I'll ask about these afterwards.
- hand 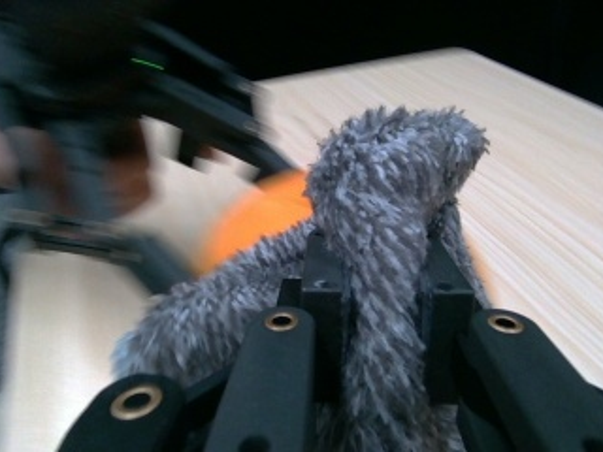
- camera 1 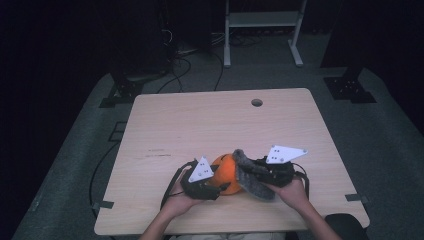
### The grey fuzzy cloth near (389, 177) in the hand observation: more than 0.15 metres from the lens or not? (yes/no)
No.

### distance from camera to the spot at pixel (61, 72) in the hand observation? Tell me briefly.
It's roughly 0.157 metres from the lens.

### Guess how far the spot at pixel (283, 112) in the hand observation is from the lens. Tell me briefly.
0.467 metres or so.

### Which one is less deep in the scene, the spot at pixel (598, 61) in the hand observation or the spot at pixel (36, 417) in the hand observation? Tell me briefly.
The spot at pixel (36, 417) in the hand observation is nearer.

